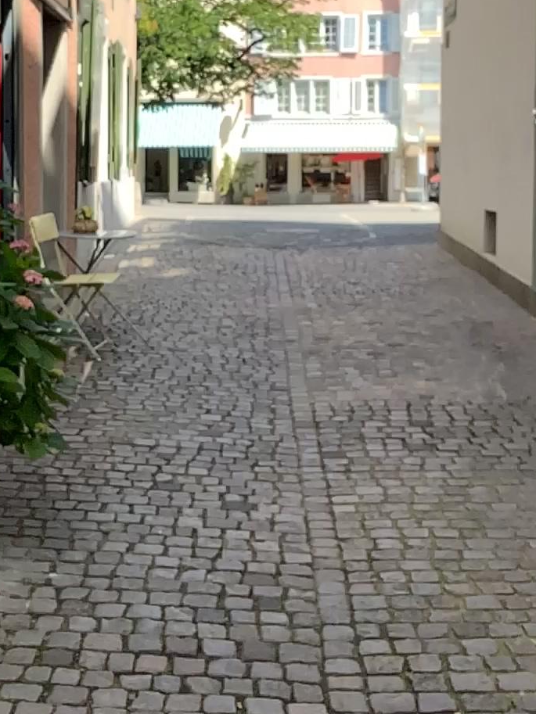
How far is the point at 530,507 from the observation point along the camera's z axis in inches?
182

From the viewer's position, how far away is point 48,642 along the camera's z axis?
3443 millimetres

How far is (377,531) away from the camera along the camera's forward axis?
439 cm

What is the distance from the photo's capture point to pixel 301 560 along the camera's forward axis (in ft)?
13.5

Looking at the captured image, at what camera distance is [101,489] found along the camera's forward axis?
472 cm

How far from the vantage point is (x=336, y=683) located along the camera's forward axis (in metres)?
3.31
